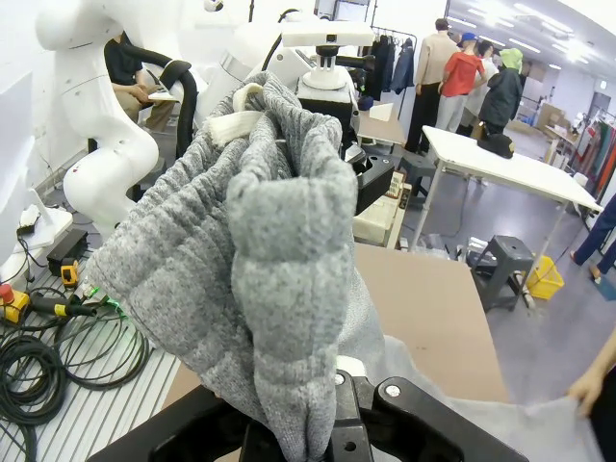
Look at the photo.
Prompt: Am I right that the spot at 47,181 is closer to the camera than the spot at 452,374, or not?
Response: No.

Prompt: I wonder if the spot at 463,378 is further away from the camera than the spot at 19,153.
Response: No.

Prompt: Which is closer to where the photo was taken from, the spot at 53,327 or the spot at 516,309?
Response: The spot at 53,327.

Prompt: How far off is the spot at 561,266 from whoever took this picture? In mm, please.
Response: 2578 millimeters.

